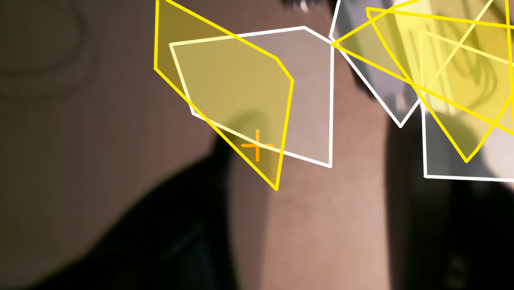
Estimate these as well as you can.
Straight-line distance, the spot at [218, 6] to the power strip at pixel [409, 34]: 13.0 inches.
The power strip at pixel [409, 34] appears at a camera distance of 29.9 inches.
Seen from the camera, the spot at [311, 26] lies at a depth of 35.3 inches.
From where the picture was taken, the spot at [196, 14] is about 35.5 inches away.
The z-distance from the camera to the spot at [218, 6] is 35.1 inches.
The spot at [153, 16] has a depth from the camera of 35.7 inches.
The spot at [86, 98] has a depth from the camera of 38.4 inches.
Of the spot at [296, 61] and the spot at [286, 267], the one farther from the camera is the spot at [286, 267].
